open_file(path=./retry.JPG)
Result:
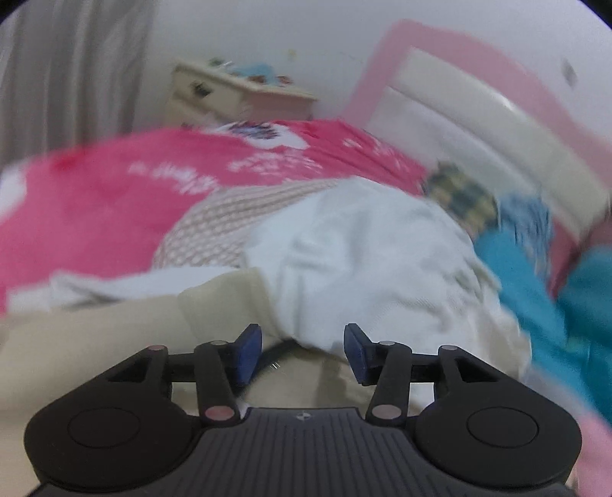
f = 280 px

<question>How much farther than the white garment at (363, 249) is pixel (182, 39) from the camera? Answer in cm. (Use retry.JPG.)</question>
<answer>64.1</answer>
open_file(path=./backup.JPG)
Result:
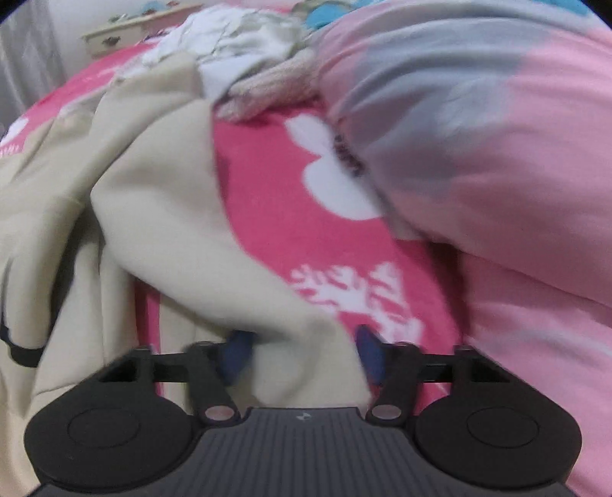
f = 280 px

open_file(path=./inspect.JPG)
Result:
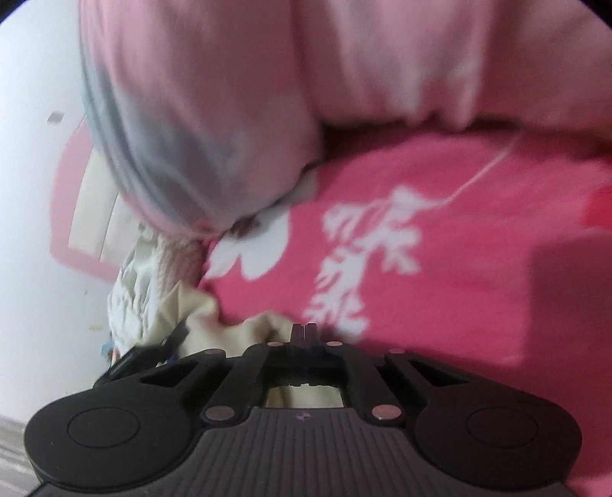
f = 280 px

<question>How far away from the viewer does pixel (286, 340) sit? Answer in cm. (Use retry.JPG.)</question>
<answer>18.2</answer>
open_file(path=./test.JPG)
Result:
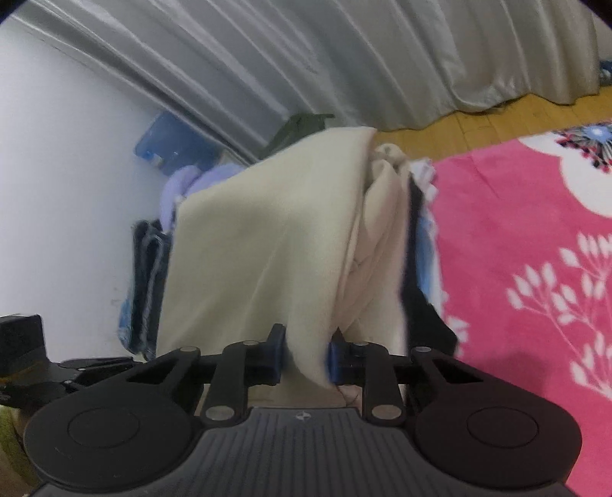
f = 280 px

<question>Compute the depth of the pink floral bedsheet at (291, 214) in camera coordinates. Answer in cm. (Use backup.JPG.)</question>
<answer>23.1</answer>
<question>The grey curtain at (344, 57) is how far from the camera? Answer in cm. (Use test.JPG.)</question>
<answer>84.1</answer>
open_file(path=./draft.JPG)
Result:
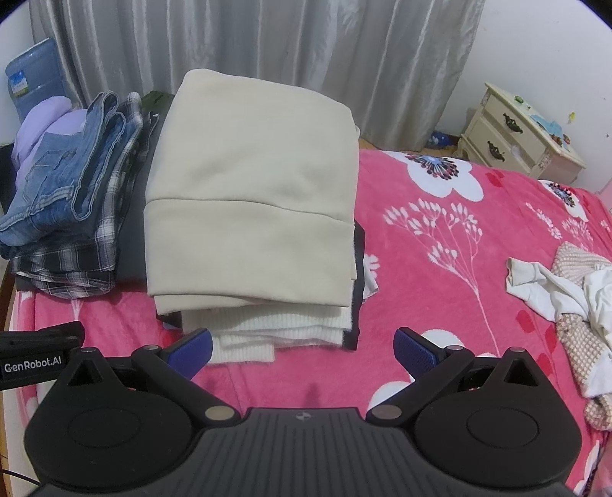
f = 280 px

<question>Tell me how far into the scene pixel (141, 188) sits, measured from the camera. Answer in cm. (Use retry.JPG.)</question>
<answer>31.6</answer>
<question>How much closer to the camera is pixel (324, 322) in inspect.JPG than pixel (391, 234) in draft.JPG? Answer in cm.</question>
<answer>17.0</answer>
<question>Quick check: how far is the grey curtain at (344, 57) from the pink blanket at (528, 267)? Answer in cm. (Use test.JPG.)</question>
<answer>100.8</answer>
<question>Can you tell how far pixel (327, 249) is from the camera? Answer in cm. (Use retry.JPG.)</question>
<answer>22.4</answer>
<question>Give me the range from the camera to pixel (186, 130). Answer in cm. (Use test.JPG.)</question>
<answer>123.6</answer>
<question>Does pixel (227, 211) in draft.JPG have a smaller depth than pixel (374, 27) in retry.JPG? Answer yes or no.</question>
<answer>yes</answer>
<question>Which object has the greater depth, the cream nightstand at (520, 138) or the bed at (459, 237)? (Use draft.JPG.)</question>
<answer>cream nightstand</answer>
